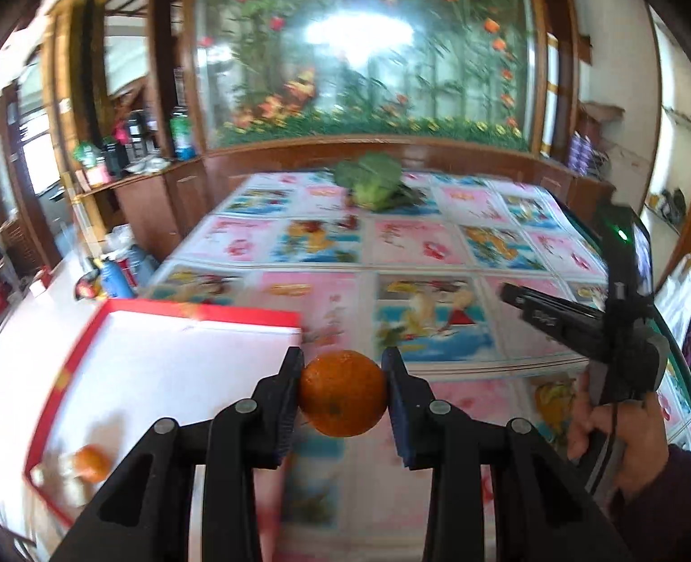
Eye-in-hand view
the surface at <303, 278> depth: 0.341 m
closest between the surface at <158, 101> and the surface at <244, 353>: the surface at <244, 353>
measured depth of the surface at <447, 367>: 0.234 m
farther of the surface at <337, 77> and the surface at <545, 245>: the surface at <337, 77>
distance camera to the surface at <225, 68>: 0.998 m
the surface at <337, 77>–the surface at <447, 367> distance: 1.342 m
